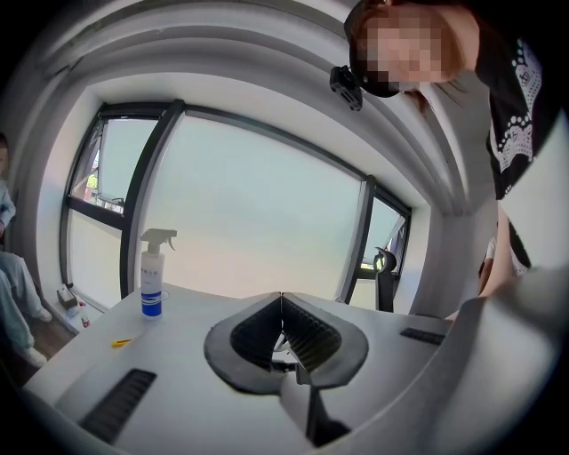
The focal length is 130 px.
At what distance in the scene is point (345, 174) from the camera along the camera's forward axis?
101.0 cm

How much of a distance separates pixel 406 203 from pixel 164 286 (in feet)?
6.840

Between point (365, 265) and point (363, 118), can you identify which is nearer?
point (363, 118)

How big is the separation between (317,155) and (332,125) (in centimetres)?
27.7

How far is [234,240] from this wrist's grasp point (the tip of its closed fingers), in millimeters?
754

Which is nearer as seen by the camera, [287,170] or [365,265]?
[287,170]

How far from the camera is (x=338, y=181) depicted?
993 millimetres

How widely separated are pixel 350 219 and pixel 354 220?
0.145 ft

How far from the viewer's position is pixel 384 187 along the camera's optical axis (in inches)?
41.79

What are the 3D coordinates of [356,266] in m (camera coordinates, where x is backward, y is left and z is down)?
(-0.991, -0.594, 0.310)

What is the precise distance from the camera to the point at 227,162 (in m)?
0.753

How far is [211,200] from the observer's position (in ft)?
2.435

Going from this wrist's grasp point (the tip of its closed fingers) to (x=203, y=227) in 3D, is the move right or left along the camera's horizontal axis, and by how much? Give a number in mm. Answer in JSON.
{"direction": "left", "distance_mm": 491}

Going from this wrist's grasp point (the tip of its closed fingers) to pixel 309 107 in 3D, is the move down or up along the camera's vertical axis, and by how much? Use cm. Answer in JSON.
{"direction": "up", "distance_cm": 67.2}

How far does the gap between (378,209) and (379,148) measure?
2.178 ft

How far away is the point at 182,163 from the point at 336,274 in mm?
1387

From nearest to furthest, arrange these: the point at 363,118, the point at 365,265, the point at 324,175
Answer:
the point at 363,118 → the point at 324,175 → the point at 365,265

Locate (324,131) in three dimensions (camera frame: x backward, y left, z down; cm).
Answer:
(-68.0, -25.0, -58.5)

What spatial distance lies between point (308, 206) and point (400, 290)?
4.690 ft

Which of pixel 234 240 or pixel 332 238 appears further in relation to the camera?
pixel 332 238

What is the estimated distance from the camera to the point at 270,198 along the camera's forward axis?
2.781 ft

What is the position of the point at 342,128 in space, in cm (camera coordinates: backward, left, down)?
(-61.4, -33.5, -56.5)

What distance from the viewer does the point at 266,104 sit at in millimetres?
572

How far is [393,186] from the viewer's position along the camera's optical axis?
0.986m

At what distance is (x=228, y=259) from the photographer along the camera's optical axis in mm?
793

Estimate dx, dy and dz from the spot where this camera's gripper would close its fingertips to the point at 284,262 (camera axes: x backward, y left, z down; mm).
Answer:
(-794, -4, 184)

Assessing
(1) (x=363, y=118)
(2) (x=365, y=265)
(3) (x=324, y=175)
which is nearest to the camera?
(1) (x=363, y=118)
